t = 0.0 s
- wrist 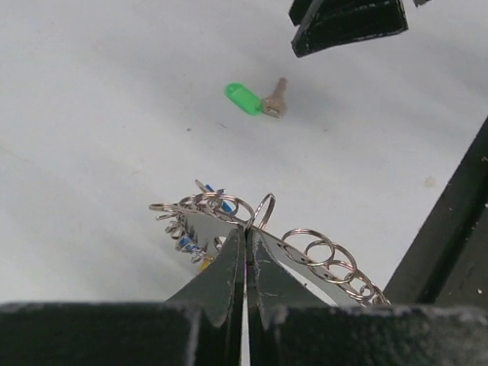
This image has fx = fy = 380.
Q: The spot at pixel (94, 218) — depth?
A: 356 mm
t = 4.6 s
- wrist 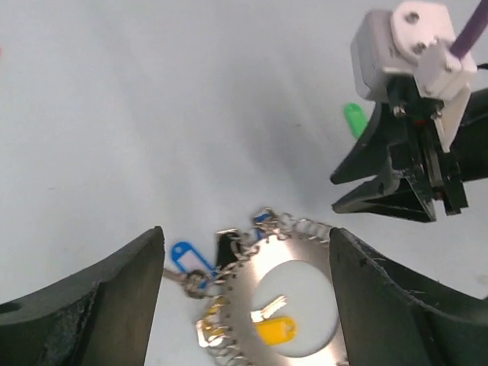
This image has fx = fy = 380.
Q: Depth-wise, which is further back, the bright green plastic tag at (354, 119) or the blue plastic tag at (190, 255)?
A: the bright green plastic tag
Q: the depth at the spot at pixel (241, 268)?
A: 345 mm
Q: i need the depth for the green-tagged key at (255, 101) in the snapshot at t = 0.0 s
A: 415 mm
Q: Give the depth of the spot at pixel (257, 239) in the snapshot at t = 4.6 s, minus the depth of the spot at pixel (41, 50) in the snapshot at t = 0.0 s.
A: -73 mm
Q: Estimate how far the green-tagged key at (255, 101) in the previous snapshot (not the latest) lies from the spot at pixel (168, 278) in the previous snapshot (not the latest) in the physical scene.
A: 207 mm
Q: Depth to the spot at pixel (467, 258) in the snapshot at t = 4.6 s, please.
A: 399 mm
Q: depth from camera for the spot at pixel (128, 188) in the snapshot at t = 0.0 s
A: 370 mm
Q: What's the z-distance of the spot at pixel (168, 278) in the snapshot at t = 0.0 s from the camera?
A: 338 mm
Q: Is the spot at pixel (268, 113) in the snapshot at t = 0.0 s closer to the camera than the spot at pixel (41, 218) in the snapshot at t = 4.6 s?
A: no
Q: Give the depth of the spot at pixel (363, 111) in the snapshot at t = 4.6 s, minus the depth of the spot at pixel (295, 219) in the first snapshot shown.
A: 64 mm
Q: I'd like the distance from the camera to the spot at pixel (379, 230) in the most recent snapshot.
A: 389 mm
